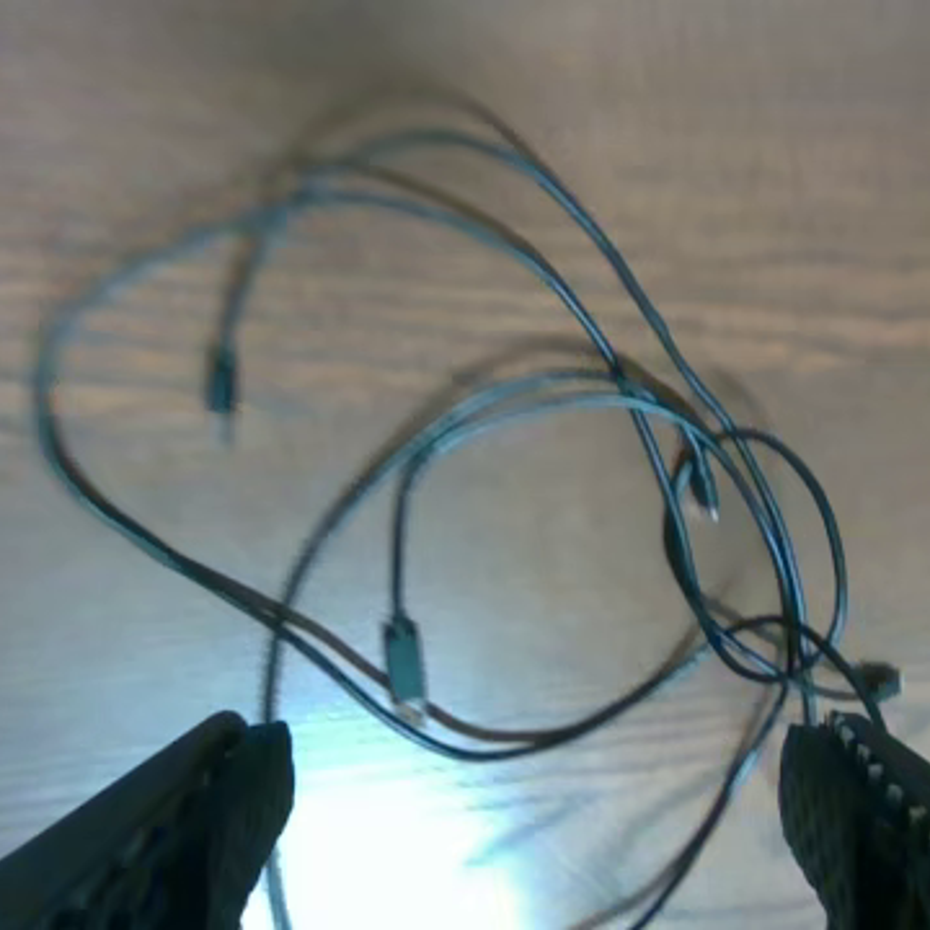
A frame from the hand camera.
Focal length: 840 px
Operator: distance camera the small plug located at 406,667
(in mm) Digits only.
Robot: 347
Operator: Which way must you shift to be aligned with the small plug located at 406,667: left or right?
Robot: left
